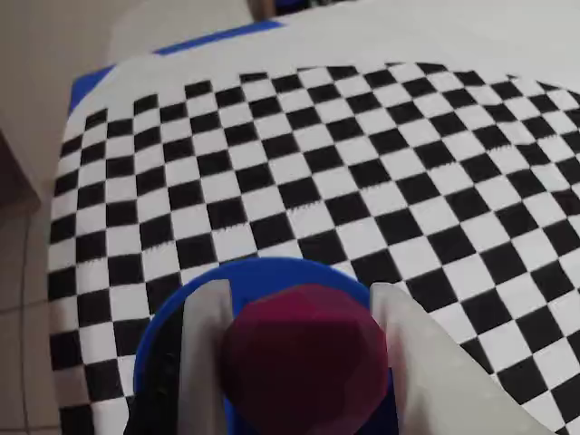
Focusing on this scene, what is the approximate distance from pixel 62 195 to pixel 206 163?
0.10 meters

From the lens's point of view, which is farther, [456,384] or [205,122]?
[205,122]

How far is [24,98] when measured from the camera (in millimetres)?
1056

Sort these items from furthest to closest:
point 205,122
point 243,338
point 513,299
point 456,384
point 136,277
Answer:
point 205,122
point 136,277
point 513,299
point 243,338
point 456,384

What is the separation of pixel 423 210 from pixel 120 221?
0.17m

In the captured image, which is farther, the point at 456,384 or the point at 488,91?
the point at 488,91

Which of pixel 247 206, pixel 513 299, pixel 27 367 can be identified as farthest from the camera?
pixel 27 367

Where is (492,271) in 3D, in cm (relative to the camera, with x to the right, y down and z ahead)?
(8.1, 2.8, 22.9)

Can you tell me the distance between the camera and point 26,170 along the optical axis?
1.25 metres

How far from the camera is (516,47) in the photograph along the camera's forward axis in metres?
0.35

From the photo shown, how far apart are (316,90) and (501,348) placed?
0.21 metres

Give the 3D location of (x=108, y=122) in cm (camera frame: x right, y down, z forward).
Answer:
(-15.8, -6.6, 32.5)

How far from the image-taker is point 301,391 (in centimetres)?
9.4

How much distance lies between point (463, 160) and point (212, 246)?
0.483ft

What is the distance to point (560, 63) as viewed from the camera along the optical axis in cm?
34.1

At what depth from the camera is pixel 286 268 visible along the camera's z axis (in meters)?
0.20

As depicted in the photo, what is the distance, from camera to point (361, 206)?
0.26 meters

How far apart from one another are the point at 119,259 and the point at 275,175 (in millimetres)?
101

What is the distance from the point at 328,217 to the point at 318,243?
0.67 inches

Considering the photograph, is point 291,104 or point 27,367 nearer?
point 291,104

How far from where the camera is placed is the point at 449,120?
29.8cm

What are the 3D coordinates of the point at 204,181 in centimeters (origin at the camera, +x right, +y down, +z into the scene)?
(-7.0, -1.8, 28.1)

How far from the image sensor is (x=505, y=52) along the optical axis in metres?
0.35
